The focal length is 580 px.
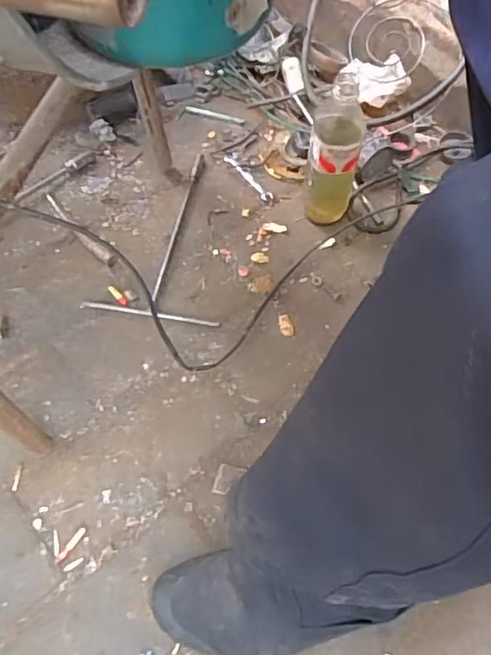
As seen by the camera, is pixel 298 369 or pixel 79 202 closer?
pixel 298 369

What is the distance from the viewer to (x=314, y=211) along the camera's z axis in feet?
2.757

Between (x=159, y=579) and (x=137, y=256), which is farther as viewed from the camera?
(x=137, y=256)

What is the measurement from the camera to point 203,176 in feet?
2.959

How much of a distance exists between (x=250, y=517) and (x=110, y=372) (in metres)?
0.368

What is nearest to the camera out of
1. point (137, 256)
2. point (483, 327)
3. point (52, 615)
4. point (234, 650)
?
point (483, 327)

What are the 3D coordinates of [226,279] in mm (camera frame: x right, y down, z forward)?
(-26, -67, 800)

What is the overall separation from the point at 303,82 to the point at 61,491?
749 millimetres

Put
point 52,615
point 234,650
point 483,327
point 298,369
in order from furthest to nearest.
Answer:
point 298,369 → point 52,615 → point 234,650 → point 483,327

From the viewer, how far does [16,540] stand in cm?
62.5

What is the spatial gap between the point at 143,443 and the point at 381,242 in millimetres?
429

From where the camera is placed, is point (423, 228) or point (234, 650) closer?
point (423, 228)

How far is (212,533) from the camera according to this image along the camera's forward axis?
626 millimetres

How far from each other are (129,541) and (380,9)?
0.851 meters

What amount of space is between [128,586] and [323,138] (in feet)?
1.807

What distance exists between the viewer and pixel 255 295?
0.786 m

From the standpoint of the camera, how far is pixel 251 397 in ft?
2.308

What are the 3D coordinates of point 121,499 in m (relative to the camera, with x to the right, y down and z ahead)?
(-0.132, 0.182, 0.642)

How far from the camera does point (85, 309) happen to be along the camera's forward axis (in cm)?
76.7

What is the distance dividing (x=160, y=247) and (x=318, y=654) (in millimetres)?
527

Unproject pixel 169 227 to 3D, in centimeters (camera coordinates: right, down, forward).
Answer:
(-11.1, -14.5, 84.2)

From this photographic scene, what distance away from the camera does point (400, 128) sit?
911 millimetres

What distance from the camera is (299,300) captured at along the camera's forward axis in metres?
0.776
